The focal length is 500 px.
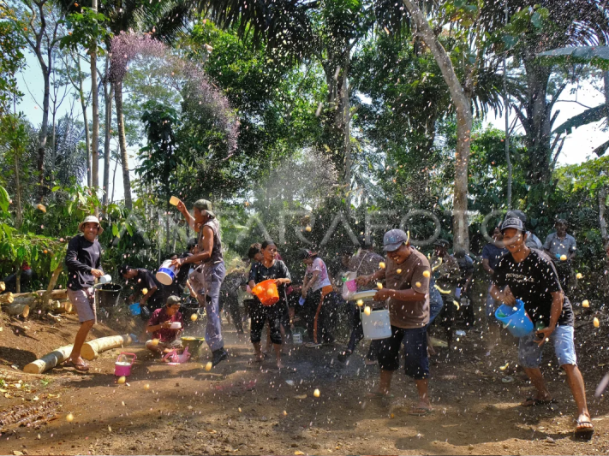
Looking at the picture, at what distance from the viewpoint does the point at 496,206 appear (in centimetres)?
1070

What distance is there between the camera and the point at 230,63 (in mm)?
14087

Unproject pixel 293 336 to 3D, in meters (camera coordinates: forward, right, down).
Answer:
(8.48, -0.19, 1.84)

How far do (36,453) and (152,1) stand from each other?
11.3m

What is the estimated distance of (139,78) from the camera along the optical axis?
21842 millimetres

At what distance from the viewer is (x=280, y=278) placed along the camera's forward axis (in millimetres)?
6819

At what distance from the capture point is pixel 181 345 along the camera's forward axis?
7.16 meters

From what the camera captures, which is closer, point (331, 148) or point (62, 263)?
point (62, 263)

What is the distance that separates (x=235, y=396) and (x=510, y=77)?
1128 cm

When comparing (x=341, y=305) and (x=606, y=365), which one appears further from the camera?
(x=341, y=305)

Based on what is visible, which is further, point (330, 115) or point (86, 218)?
point (330, 115)

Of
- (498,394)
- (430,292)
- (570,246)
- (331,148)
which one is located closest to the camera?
(498,394)

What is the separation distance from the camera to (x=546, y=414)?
4609mm

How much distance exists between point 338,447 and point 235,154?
1158 centimetres

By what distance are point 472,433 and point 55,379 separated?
14.3 feet

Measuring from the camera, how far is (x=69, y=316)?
8.02 meters

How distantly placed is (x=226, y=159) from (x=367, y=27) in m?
5.26

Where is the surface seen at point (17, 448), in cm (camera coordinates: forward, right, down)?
(358, -202, 156)

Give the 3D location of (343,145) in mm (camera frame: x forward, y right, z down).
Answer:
(12198, 965, -2031)

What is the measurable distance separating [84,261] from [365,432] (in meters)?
3.89

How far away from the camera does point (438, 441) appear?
3.94m

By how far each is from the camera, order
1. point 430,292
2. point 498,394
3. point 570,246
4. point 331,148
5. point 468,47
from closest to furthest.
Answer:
point 498,394, point 430,292, point 570,246, point 468,47, point 331,148

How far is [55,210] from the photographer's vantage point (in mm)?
9068
